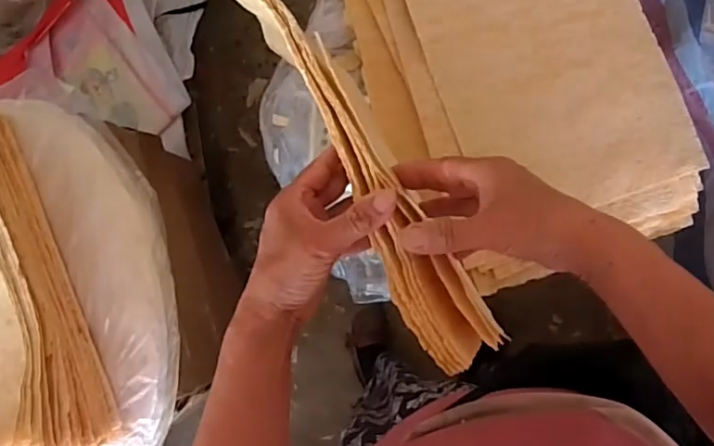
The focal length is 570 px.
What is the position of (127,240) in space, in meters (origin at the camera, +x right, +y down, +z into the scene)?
(-0.261, 0.016, 0.612)

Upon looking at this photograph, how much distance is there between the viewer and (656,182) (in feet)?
2.006

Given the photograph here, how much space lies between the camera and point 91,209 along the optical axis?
2.052 feet

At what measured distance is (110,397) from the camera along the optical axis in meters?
0.607

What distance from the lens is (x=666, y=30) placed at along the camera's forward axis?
711 mm

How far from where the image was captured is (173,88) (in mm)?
1112

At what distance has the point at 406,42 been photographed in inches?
26.23

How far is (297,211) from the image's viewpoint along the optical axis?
15.21 inches

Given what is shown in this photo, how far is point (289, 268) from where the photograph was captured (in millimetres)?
371

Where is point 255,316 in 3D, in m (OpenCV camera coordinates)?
(-0.068, 0.060, 0.371)

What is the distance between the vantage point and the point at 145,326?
0.607 metres

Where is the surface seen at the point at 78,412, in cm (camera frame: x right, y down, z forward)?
(-31.8, 20.1, 56.3)

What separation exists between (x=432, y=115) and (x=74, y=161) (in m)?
0.436
